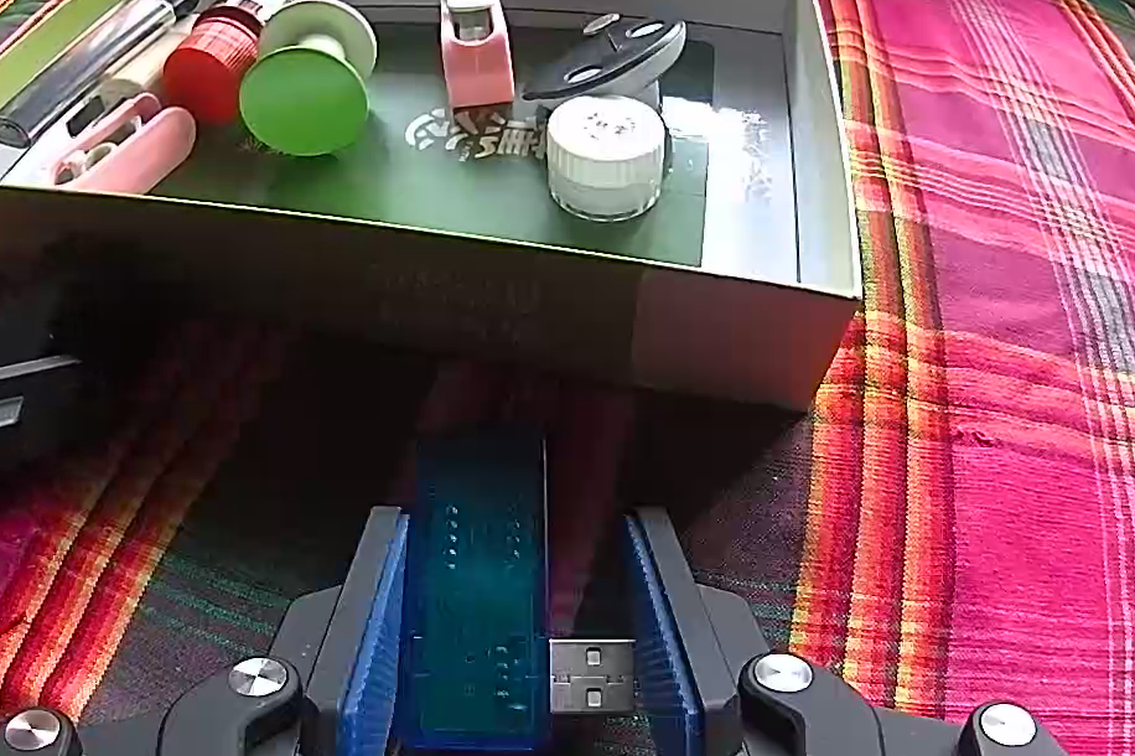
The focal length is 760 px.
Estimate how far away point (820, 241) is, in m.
0.15
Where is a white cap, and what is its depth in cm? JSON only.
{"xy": [607, 143], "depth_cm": 16.6}
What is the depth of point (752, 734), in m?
0.07
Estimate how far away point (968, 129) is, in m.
0.20
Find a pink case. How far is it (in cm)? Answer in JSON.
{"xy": [145, 136], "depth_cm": 18.4}
